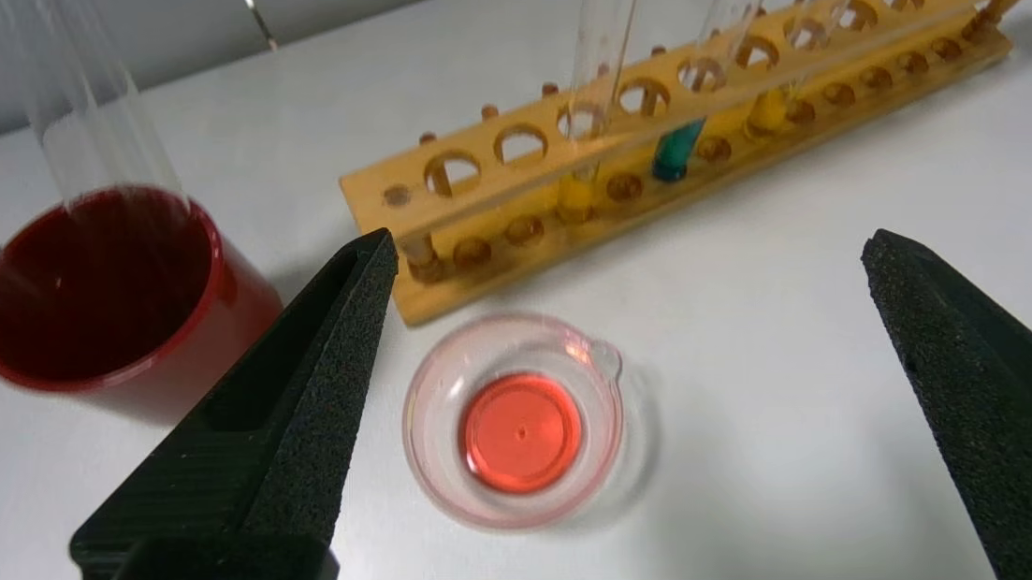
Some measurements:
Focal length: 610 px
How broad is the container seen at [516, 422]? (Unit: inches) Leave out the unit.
4
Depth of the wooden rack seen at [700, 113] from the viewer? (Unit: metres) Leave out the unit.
0.27
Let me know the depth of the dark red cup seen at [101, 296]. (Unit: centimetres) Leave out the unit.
25
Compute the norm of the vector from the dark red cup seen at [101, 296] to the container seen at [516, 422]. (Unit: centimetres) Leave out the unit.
18
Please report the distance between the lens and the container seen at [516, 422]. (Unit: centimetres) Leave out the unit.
28
